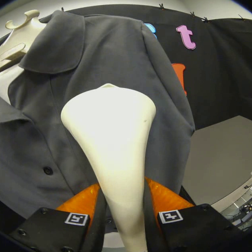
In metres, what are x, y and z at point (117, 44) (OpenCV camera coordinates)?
(-0.010, -0.129, 0.145)

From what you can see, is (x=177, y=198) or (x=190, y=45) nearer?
(x=177, y=198)

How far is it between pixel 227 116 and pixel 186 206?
4.853ft

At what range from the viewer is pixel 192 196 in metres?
0.224

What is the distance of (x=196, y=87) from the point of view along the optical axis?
97.9 centimetres

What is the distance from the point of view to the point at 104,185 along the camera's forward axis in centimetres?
11.0

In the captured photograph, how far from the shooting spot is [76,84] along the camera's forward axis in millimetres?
145

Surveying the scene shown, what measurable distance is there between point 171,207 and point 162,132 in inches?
4.91

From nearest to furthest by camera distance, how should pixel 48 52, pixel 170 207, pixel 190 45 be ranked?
pixel 170 207
pixel 48 52
pixel 190 45

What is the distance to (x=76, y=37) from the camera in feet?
0.394

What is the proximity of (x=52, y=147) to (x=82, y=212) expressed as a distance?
11.8 centimetres

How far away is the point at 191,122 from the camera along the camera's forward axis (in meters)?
0.173

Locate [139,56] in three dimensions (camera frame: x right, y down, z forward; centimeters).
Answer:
(1.9, -11.1, 15.7)

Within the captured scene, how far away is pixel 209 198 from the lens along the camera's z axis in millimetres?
204

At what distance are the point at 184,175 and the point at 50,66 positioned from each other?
0.371m

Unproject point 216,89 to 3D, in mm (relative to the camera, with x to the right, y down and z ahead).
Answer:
(900, -420, 1033)

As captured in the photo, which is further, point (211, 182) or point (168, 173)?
point (211, 182)

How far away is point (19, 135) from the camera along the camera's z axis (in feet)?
0.457

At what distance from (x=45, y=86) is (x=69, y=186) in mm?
175

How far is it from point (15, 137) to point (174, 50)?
3.634ft

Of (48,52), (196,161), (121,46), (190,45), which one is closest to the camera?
(48,52)

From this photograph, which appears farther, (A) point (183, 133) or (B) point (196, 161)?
(B) point (196, 161)

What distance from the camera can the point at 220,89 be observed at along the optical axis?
1038 mm
